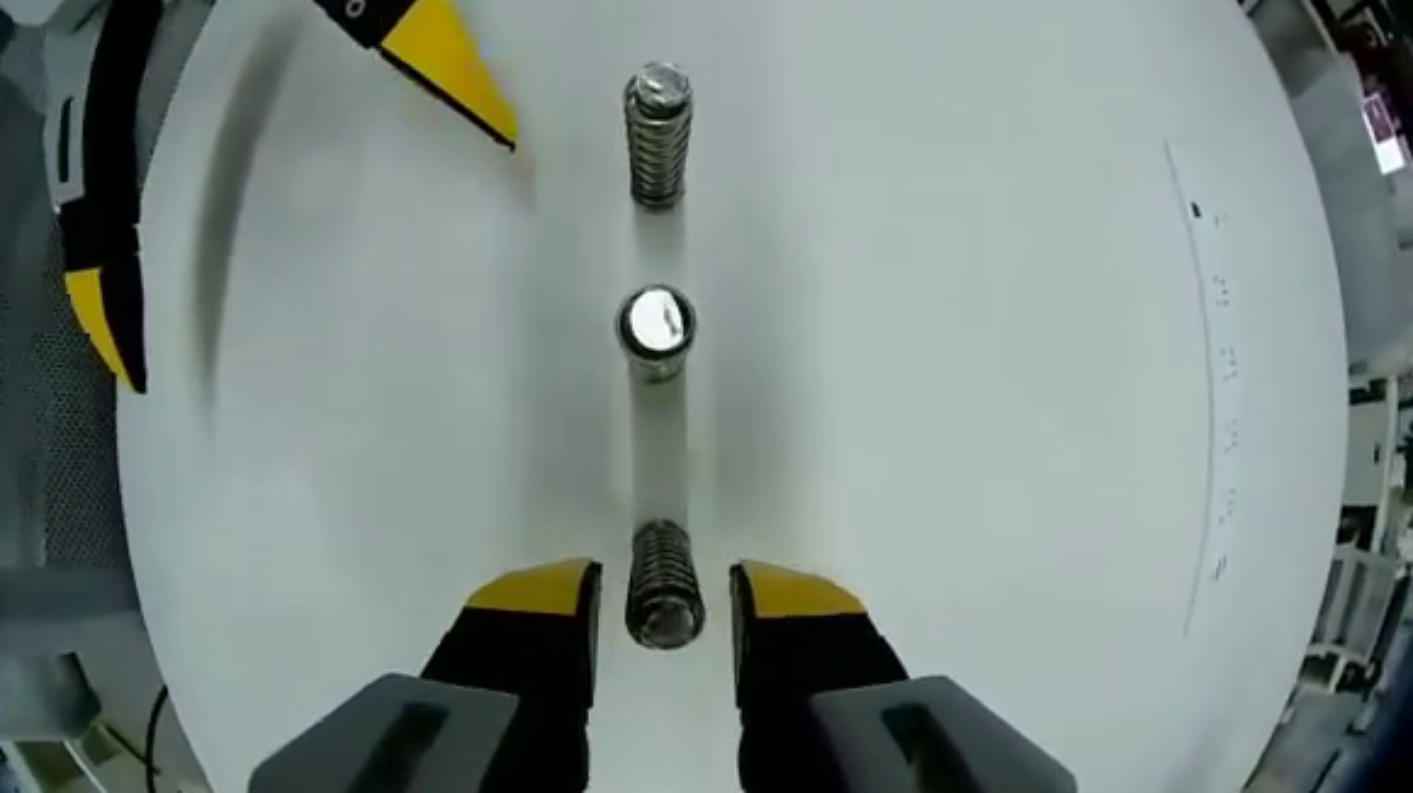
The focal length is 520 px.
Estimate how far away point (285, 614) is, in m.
0.135
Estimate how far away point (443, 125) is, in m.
0.159
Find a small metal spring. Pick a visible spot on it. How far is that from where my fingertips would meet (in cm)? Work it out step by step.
Where the fingertips would meet: at (670, 577), depth: about 12.5 cm
Small metal spring: at (660, 96), depth: about 10.0 cm
Ahead = object depth - fingertip depth = 10.0 - 12.5 = -2.5 cm
Right of the fingertips: about -0.3 cm
Down from the fingertips: about -11.3 cm
Straight-line distance = sqrt(ahead^2 + right^2 + down^2) = sqrt((-2.5)^2 + (-0.3)^2 + (-11.3)^2) = 11.6 cm
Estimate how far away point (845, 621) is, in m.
0.083
